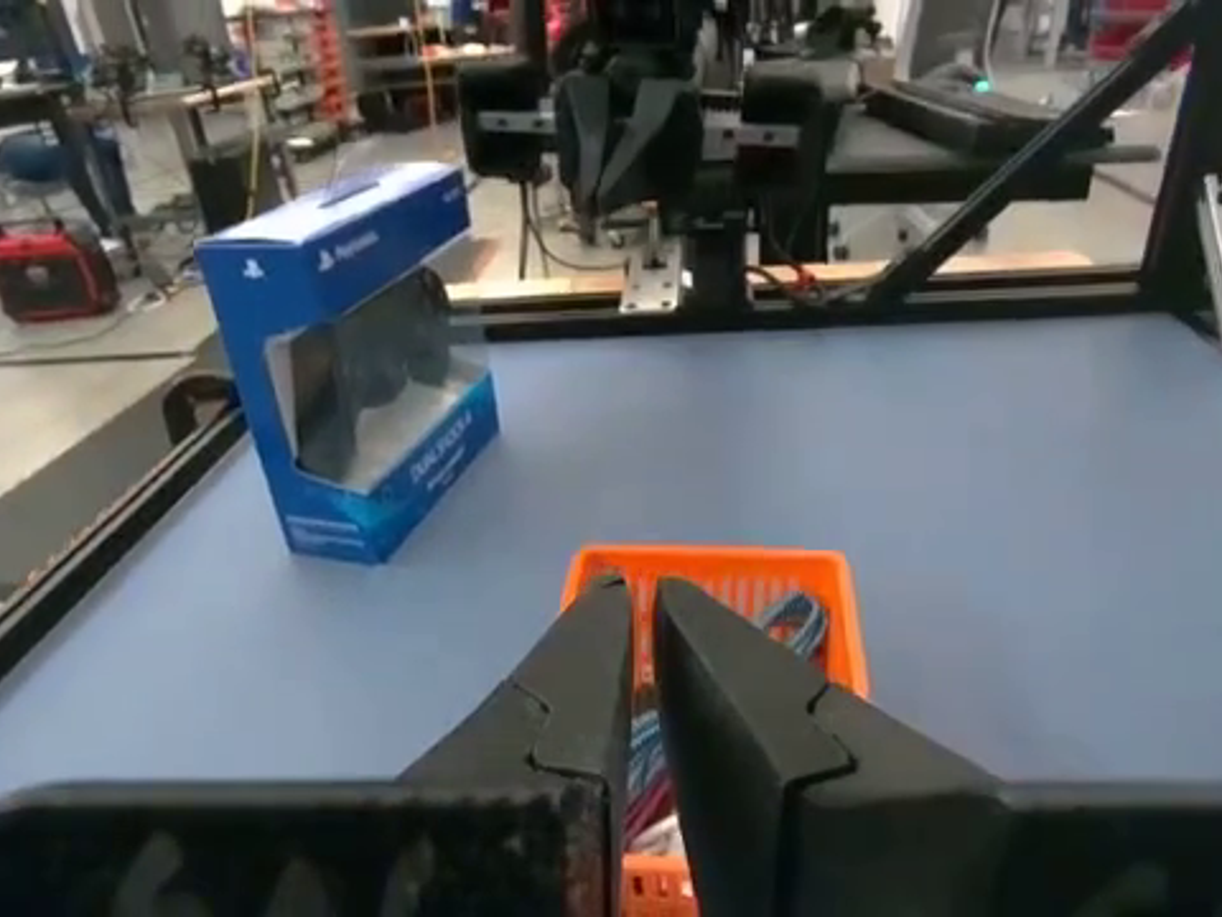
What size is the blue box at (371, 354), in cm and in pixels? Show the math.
Actual size ≈ 20.1 cm
Edges: (321, 191), (421, 517)
Size in pixels = √((421 - 321)² + (517 - 191)²) = 341 px
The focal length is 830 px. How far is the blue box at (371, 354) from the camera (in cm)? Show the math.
Distance = focal length × actual size / size in pixels = 830 × 20.1 / 341 = 48.9 cm
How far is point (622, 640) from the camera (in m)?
0.084
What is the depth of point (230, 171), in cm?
416.9
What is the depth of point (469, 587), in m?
0.469
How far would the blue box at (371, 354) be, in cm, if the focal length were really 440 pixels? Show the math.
Distance = focal length × actual size / size in pixels = 440 × 20.1 / 341 = 25.9 cm
